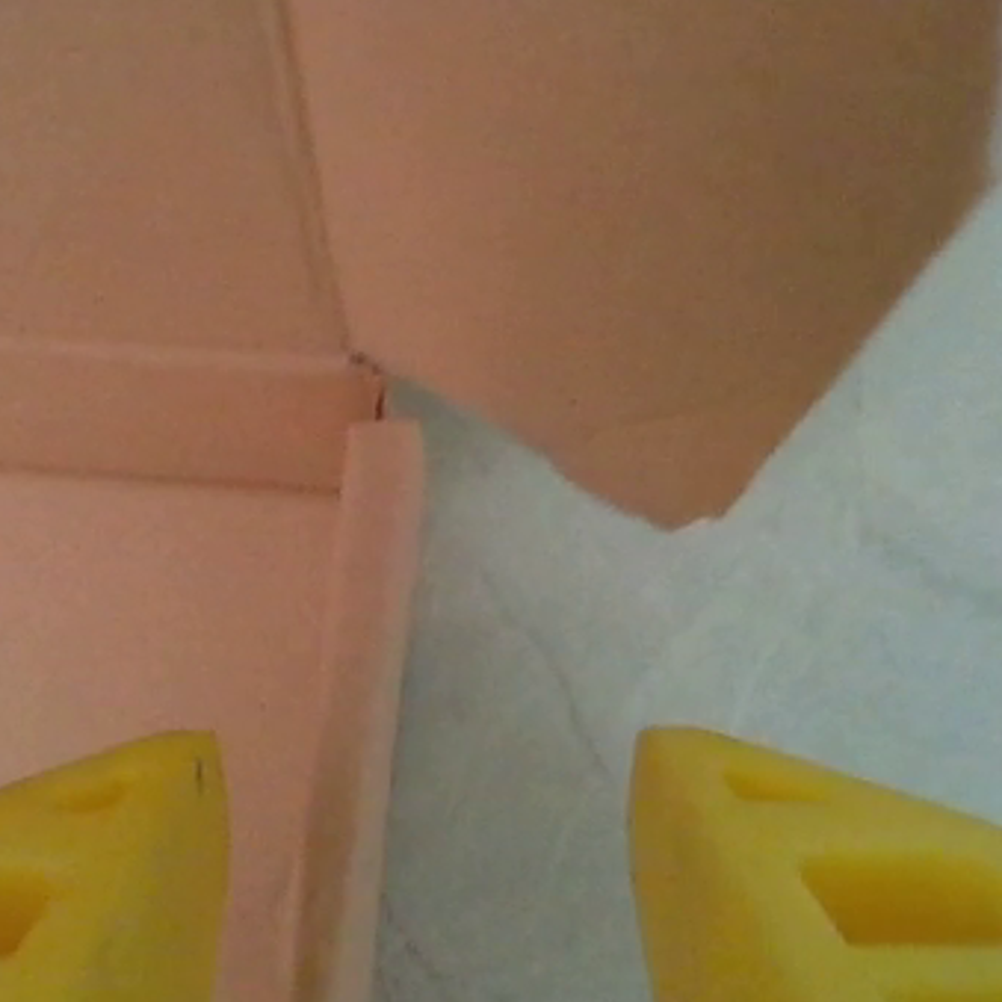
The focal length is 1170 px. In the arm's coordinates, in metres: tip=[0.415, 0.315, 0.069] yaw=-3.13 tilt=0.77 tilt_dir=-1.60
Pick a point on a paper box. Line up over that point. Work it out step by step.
Paper box: at (39, 63)
Where the gripper would land: (414, 770)
Gap right in the image ~ -0.028 m
Gap up in the image ~ 0.051 m
Image right, in the arm's axes = (cos(yaw), sin(yaw)) = (cos(-3.13), sin(-3.13)) = (-1.000, -0.012)
Image up, in the arm's axes = (-sin(yaw), cos(yaw)) = (0.012, -1.000)
Move = gap right * image right + gap up * image up = -0.028 * (-1.000, -0.012) + 0.051 * (0.012, -1.000) = (0.029, -0.051) m
New position = tip + move = (0.415, 0.315) + (0.029, -0.051) = (0.444, 0.264) m
Length of the move = sqrt(0.029**2 + (-0.051)**2) = 0.059 m
Lined up to begin with (within 0.02 m)? 0.059 >= 0.02, so no
